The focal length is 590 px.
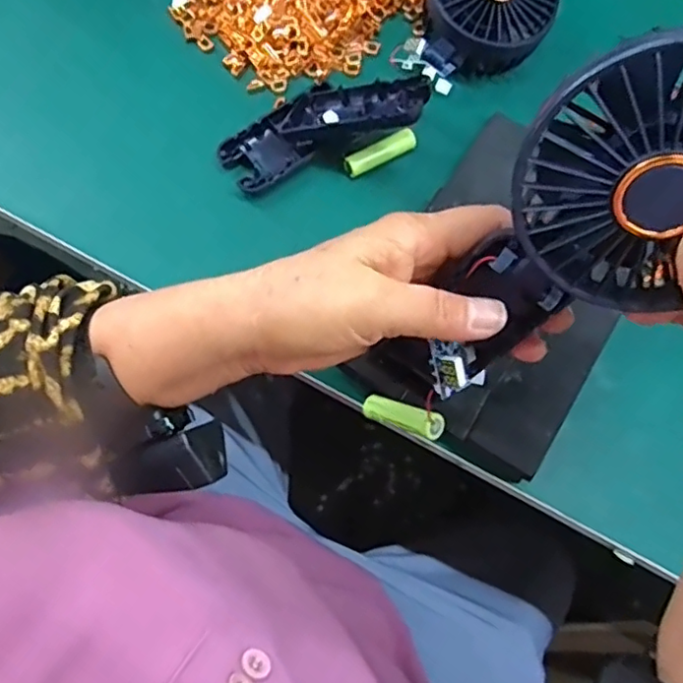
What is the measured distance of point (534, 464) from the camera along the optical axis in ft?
1.15

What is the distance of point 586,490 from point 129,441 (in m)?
0.29

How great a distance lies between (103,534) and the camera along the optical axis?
0.772 ft

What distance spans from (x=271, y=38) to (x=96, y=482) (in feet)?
1.06

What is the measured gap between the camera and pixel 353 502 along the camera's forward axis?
108.6 cm

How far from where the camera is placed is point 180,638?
0.733 ft

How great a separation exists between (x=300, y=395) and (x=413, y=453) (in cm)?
23.4

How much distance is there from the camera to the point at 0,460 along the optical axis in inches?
10.21

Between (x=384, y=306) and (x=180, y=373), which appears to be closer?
(x=384, y=306)

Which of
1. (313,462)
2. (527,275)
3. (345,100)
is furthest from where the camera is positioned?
(313,462)

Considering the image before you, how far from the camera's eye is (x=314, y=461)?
3.584 feet

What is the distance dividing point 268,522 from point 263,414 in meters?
0.17

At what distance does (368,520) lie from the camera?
1078 mm

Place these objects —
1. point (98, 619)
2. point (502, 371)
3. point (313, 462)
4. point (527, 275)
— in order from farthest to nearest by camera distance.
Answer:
point (313, 462), point (502, 371), point (527, 275), point (98, 619)

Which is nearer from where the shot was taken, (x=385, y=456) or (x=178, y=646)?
(x=178, y=646)

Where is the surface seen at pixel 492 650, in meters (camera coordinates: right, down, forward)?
(0.127, 0.261, 0.507)

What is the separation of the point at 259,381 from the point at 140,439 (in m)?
0.34

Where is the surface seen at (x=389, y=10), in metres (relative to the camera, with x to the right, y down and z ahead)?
(0.034, -0.242, 0.440)

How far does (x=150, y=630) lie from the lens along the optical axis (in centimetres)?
21.7

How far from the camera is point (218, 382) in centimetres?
27.6

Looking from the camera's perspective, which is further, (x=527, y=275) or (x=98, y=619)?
(x=527, y=275)

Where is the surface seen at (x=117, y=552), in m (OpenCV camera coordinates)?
(-0.090, 0.085, 0.233)

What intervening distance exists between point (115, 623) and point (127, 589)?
15 mm
